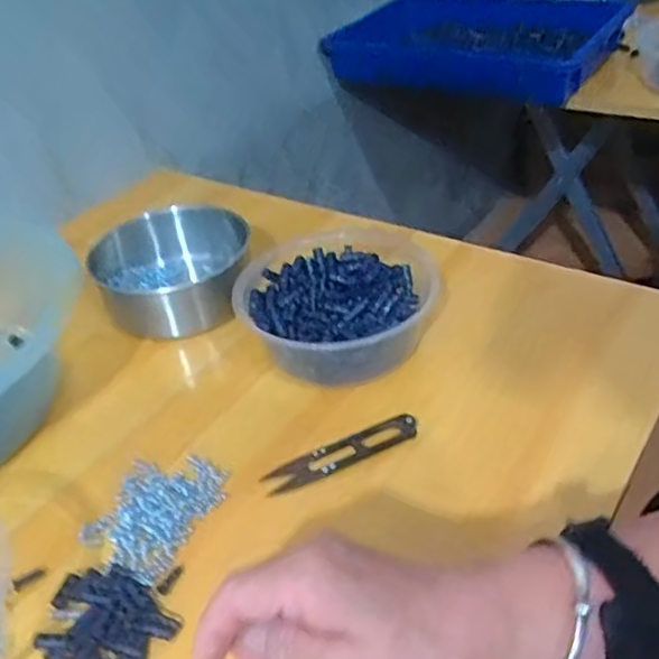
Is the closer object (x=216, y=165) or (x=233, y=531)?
(x=233, y=531)

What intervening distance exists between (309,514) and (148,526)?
9.2 centimetres

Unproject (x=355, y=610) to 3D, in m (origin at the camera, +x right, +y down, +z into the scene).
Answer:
(0.009, 0.101, 0.253)

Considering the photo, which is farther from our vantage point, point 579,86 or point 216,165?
point 216,165

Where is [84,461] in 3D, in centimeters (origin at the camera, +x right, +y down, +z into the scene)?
(-15.6, 8.4, 44.7)

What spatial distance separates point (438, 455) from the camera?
16.67 inches

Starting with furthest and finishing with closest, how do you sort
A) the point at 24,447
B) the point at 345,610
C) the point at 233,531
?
1. the point at 24,447
2. the point at 233,531
3. the point at 345,610

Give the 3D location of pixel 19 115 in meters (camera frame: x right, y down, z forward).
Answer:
(-0.272, -0.187, 0.614)

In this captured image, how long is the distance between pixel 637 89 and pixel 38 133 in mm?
594

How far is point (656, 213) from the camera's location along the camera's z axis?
113.8cm

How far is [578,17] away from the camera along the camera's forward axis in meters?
0.79

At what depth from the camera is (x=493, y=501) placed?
393 millimetres

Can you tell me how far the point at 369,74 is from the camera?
0.94 m

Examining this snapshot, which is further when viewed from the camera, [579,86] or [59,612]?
[579,86]

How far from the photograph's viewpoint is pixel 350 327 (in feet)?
1.59

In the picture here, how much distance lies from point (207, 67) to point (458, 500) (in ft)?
2.00

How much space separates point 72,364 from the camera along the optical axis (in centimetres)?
52.2

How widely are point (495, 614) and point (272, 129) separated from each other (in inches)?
30.81

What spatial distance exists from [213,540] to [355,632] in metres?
0.16

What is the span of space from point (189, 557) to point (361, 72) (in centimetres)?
73.5

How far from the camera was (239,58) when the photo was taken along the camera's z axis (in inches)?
33.03

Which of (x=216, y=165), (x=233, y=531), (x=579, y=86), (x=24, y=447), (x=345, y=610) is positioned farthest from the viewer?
(x=216, y=165)

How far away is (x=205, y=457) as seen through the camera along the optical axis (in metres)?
0.44
